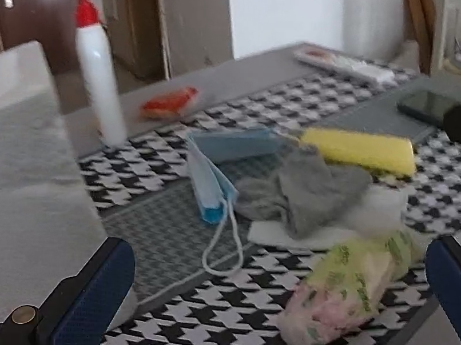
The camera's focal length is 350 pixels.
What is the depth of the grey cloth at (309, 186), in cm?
29.5
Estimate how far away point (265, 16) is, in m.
1.550
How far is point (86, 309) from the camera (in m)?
0.074
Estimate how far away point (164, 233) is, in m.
0.271
